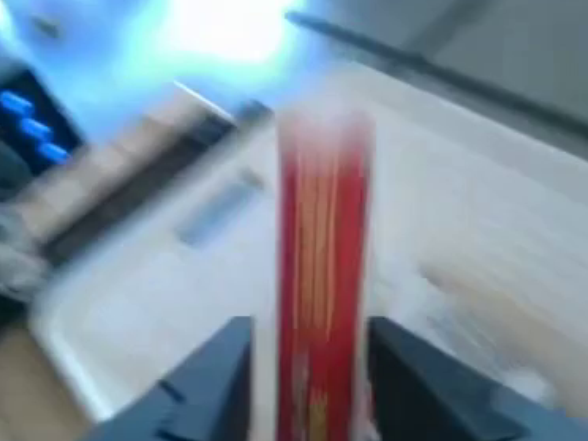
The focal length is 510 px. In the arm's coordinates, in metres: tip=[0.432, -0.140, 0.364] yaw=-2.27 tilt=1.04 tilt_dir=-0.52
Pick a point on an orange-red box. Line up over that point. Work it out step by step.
Orange-red box: pixel (323, 309)
Where the gripper would land: (324, 348)
Offset right in the image ≈ 0.005 m
Offset up in the image ≈ -0.003 m
Image right, in the arm's axes = (cos(yaw), sin(yaw)) = (cos(-2.27), sin(-2.27)) = (-0.644, -0.765)
Image up, in the arm's axes = (-sin(yaw), cos(yaw)) = (0.765, -0.644)
Move = offset right × image right + offset up × image up = 0.005 × (-0.644, -0.765) + (-0.003) × (0.765, -0.644) = (-0.006, -0.002) m
New position = tip + move = (0.432, -0.140) + (-0.006, -0.002) = (0.426, -0.142) m
Length of the move = √((-0.006)² + (-0.002)²) = 0.006 m
Lined up already (within 0.02 m)? 0.006 < 0.02, so yes
